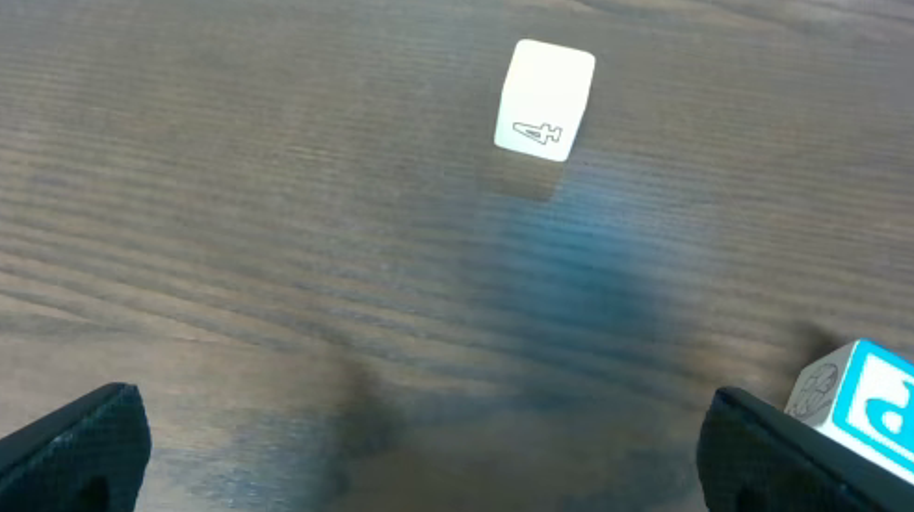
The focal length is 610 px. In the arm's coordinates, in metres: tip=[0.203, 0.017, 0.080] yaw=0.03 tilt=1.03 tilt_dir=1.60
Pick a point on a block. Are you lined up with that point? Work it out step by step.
Block: pixel (866, 397)
Where the gripper would land if lowered vertically: (411, 496)
Gap right in the image ≈ 0.120 m
Gap up in the image ≈ 0.020 m
Image right, in the arm's axes = (cos(yaw), sin(yaw)) = (cos(0.03), sin(0.03)) = (1.000, 0.030)
Image up, in the arm's axes = (-sin(yaw), cos(yaw)) = (-0.030, 1.000)
Move = gap right × image right + gap up × image up = 0.120 × (1.000, 0.030) + 0.020 × (-0.030, 1.000) = (0.119, 0.024) m
Goal = tip + move = (0.203, 0.017) + (0.119, 0.024) = (0.322, 0.041) m
Length of the move = √(0.119² + 0.024²) = 0.121 m
Lined up (within 0.02 m)? 0.121 ≥ 0.02, so no
